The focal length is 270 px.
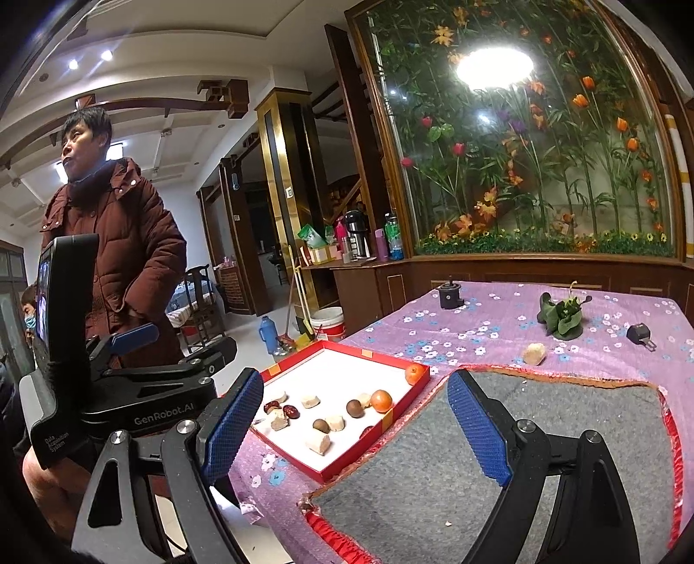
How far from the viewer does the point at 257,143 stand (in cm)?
289.2

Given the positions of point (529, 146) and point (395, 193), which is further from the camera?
point (395, 193)

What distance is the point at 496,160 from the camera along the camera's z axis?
3.903ft

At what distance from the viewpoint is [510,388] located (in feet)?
1.108

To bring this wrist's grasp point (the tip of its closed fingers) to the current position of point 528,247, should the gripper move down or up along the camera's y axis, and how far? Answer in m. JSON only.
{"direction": "up", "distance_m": 0.328}

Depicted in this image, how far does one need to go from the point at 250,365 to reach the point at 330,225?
1.526 metres

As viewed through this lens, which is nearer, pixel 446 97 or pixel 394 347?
pixel 394 347

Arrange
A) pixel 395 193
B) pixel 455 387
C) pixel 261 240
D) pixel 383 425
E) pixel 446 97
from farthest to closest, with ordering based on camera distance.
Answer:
1. pixel 261 240
2. pixel 395 193
3. pixel 446 97
4. pixel 383 425
5. pixel 455 387

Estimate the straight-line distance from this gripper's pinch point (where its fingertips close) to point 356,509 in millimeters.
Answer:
196

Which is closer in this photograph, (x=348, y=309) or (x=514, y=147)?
(x=514, y=147)

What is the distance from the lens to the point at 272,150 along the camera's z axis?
2271 millimetres

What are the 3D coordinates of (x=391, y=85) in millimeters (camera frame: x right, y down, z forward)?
(261, -1475, 1399)

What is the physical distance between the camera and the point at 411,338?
0.600 meters

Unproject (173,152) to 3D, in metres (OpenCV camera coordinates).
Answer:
(-2.912, -2.352, 3.085)

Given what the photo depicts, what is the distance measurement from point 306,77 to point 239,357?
328.0 centimetres

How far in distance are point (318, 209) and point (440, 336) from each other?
216.2 centimetres

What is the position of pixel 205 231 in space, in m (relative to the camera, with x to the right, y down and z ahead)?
(-2.997, -1.373, 4.684)

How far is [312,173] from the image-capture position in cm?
235.7

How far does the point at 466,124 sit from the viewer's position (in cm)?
121.6

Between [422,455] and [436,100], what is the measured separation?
1.787 meters

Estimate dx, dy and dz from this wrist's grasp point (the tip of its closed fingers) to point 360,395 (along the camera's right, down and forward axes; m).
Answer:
(0.008, 0.111, 0.261)

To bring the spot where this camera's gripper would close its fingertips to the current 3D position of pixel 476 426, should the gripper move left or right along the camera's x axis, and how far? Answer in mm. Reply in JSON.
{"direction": "right", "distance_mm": 46}

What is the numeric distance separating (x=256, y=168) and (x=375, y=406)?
4.698m

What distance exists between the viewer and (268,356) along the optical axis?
97.12 inches

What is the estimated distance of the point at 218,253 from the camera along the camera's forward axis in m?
4.740

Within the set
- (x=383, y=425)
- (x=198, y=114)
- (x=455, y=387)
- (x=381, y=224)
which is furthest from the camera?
(x=198, y=114)

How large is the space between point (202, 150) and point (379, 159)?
11.377 ft
